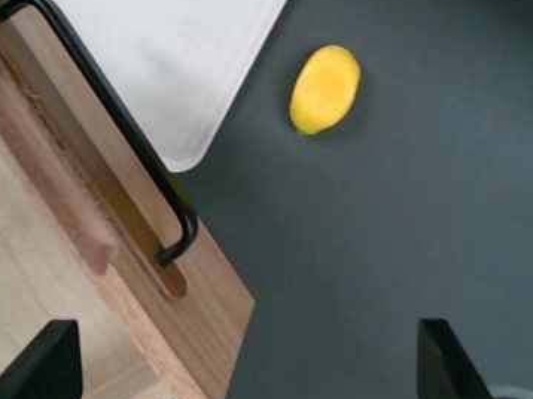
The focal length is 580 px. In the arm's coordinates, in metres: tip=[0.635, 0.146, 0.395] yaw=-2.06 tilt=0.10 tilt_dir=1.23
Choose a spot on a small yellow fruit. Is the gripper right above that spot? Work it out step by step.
Small yellow fruit: at (325, 91)
Going straight down, the gripper lands at: (310, 131)
Gap right in the image ~ 0.014 m
Gap up in the image ~ 0.038 m
Image right, in the arm's axes = (cos(yaw), sin(yaw)) = (cos(-2.06), sin(-2.06)) = (-0.470, -0.883)
Image up, in the arm's axes = (-sin(yaw), cos(yaw)) = (0.883, -0.470)
Move = gap right * image right + gap up * image up = 0.014 * (-0.470, -0.883) + 0.038 * (0.883, -0.470) = (0.027, -0.030) m
Target = tip + move = (0.635, 0.146) + (0.027, -0.030) = (0.662, 0.116) m
Distance to move = sqrt(0.027**2 + (-0.030)**2) = 0.040 m
Lined up (within 0.02 m)? 0.040 >= 0.02, so no
